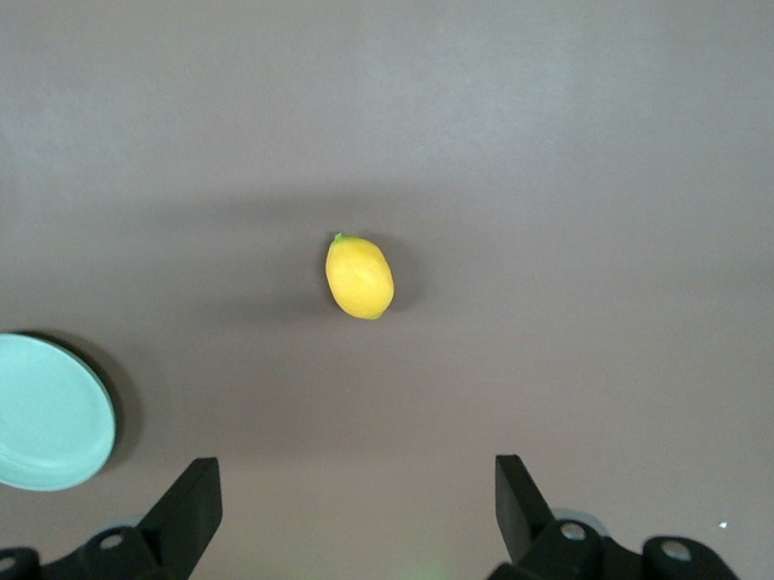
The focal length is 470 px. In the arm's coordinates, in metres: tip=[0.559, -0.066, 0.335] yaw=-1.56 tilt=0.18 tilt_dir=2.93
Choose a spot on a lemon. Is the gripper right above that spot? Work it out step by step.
Lemon: pixel (358, 272)
Going straight down, the gripper lands at: (387, 263)
Error right in the picture ≈ -0.026 m
Error up in the picture ≈ -0.004 m
Picture right, in the arm's axes = (cos(yaw), sin(yaw)) = (cos(-1.56), sin(-1.56)) = (0.011, -1.000)
Picture up, in the arm's axes = (-sin(yaw), cos(yaw)) = (1.000, 0.011)
Move = error right * picture right + error up * picture up = -0.026 * (0.011, -1.000) + (-0.004) * (1.000, 0.011) = (-0.004, 0.026) m
Goal = tip + move = (0.559, -0.066) + (-0.004, 0.026) = (0.555, -0.040) m
Length of the move = sqrt((-0.004)^2 + 0.026^2) = 0.026 m
Lined up (within 0.02 m)? 0.026 >= 0.02, so no
